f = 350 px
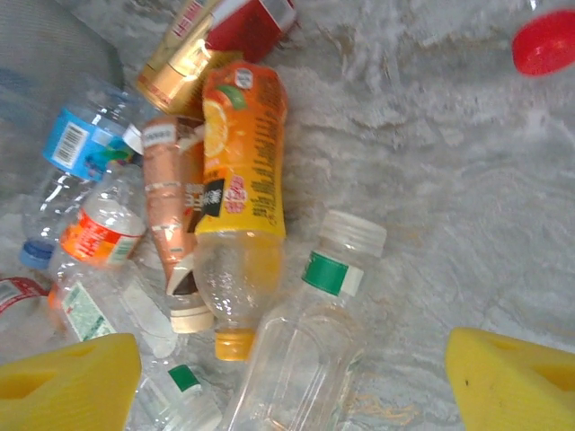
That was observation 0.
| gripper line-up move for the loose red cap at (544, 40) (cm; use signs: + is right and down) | [13, -8] |
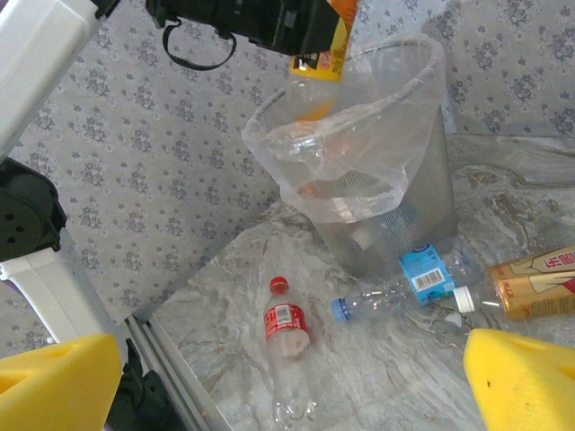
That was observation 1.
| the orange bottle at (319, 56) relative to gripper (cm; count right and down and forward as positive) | [4, -7, 37] |
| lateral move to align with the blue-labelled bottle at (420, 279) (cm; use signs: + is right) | 17 |
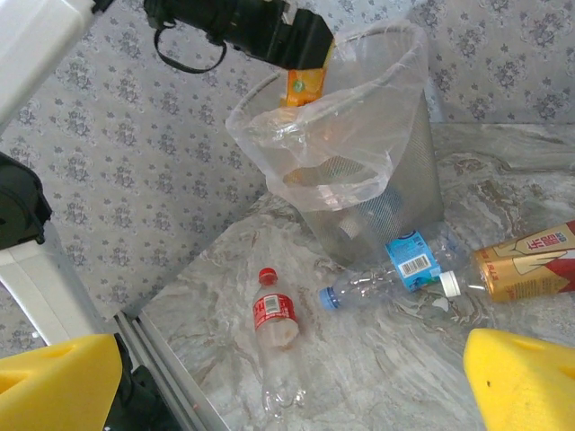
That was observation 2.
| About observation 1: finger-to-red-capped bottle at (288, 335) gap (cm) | 41 |
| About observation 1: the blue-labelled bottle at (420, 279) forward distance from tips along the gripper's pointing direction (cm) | 29 |
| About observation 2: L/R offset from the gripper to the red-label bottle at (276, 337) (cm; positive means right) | -2 |
